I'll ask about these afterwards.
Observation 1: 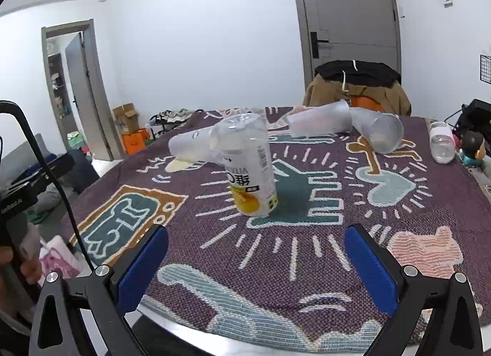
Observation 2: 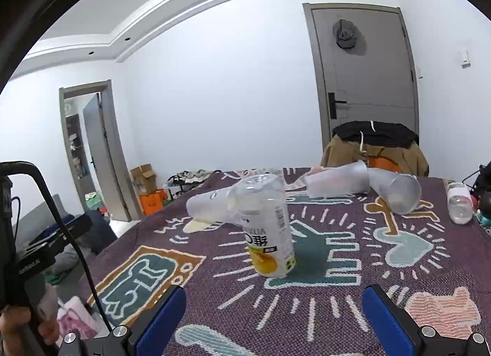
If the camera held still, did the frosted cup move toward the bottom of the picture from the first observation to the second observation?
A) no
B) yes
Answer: B
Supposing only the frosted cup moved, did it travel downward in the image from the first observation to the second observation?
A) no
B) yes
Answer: B
